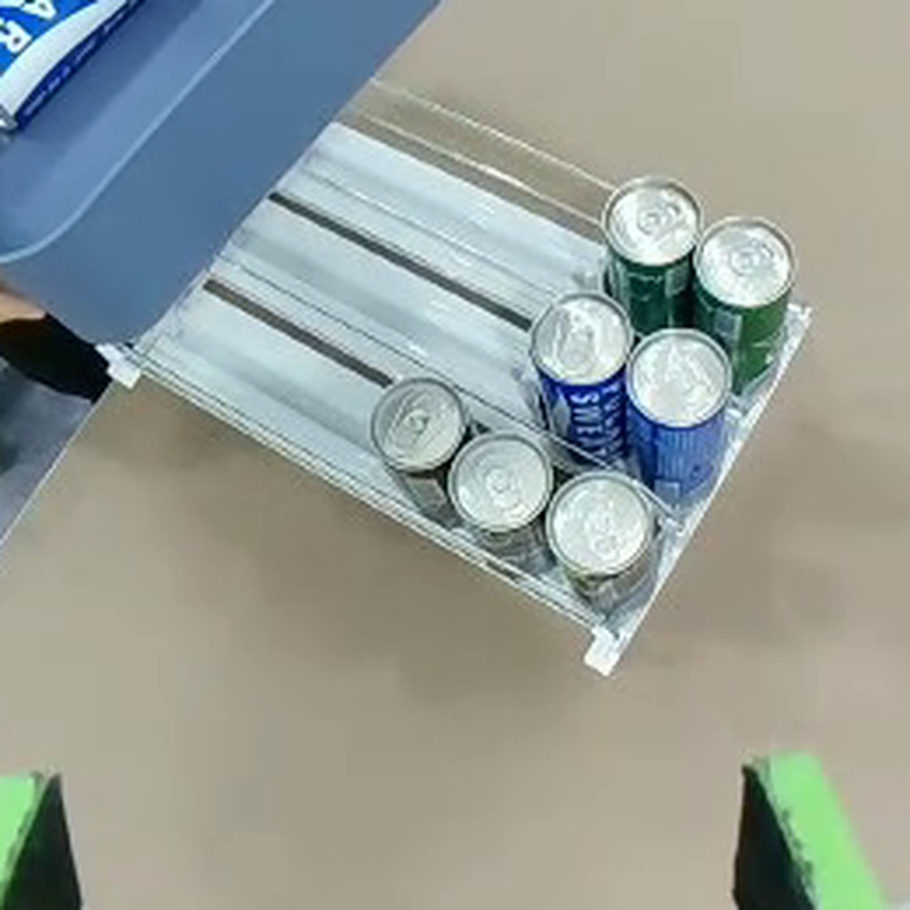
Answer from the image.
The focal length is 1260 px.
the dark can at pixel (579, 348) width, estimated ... 4 cm
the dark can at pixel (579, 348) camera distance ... 62 cm
